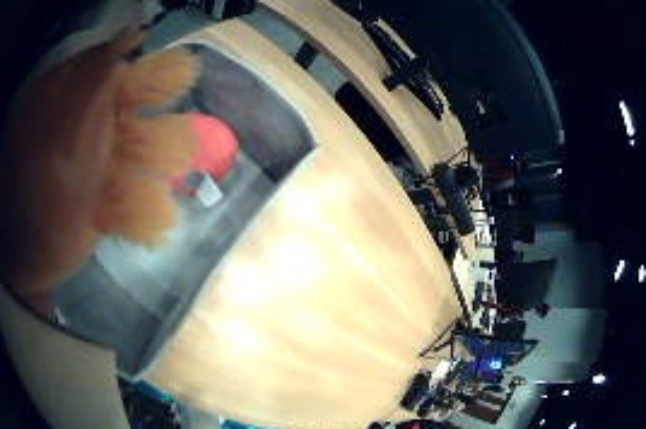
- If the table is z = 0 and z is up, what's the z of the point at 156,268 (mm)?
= 38
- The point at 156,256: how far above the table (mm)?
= 37
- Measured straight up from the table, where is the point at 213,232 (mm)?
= 33
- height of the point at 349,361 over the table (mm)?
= 0
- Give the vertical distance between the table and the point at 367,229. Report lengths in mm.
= 0
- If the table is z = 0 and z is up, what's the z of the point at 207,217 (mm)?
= 30
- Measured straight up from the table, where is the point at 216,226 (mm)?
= 31
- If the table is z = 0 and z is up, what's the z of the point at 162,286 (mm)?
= 40
